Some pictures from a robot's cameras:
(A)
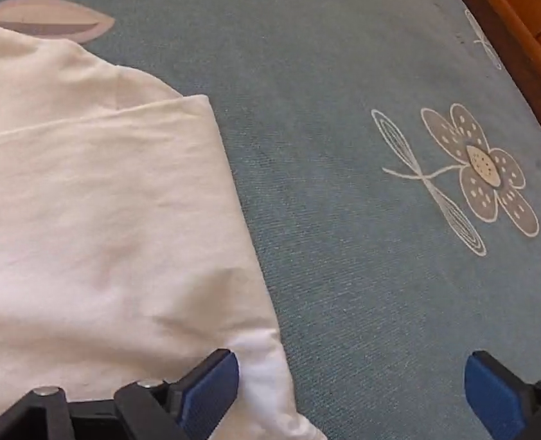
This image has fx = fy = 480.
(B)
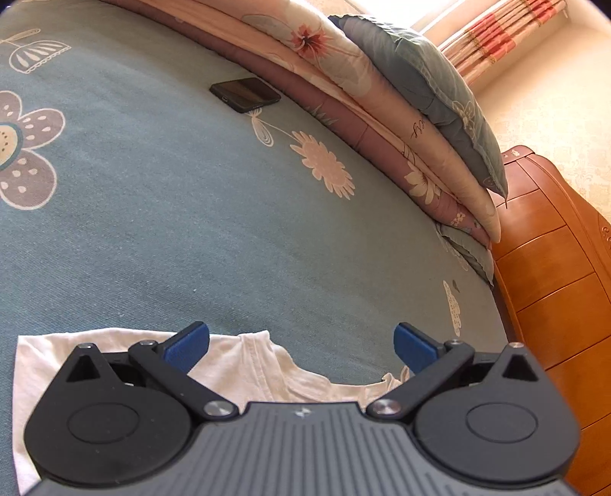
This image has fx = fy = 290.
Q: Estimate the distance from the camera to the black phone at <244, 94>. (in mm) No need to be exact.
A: 420 millimeters
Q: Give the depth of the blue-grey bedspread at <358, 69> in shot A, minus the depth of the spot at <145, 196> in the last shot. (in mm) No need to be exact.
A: 133 millimeters
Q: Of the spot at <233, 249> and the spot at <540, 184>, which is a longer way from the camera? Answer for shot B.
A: the spot at <540, 184>
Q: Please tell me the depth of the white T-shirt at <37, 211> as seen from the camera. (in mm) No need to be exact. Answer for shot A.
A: 146 millimeters
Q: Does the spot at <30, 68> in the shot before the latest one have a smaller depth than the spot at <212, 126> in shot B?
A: yes
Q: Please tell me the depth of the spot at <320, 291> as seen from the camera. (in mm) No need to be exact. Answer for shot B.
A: 303 millimeters
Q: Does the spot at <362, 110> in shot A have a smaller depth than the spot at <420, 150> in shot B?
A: yes
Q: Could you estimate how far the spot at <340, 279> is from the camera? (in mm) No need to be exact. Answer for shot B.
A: 337 millimeters
